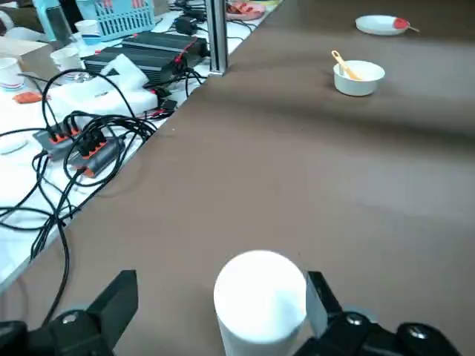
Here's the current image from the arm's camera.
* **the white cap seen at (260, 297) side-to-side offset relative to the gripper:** 2.1 cm right
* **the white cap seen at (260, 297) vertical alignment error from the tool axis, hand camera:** 2.1 cm down
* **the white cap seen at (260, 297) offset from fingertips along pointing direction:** 1.6 cm
